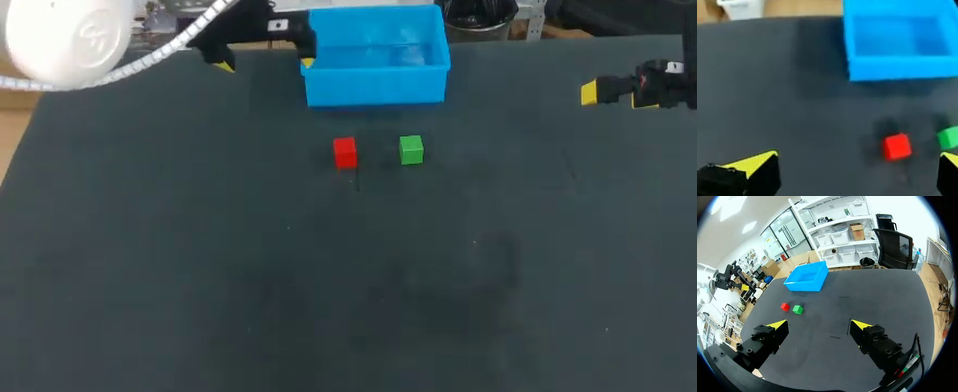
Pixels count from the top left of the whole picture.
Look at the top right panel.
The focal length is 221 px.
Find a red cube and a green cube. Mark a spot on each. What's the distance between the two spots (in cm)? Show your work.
Red cube: pixel (897, 147), depth ~ 29.2 cm
Green cube: pixel (951, 135), depth ~ 31.0 cm
Gap across the image ~ 8.8 cm
Depth gap = 31.0 - 29.2 = 1.8 cm
Total distance = sqrt(gap across the image**2 + depth gap**2) = sqrt(8.8**2 + 1.8**2) = 9.0 cm
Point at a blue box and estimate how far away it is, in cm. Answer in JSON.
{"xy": [915, 67], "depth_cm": 34.5}
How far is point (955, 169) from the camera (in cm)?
8.3
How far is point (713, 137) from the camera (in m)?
0.279
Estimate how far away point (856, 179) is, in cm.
28.8
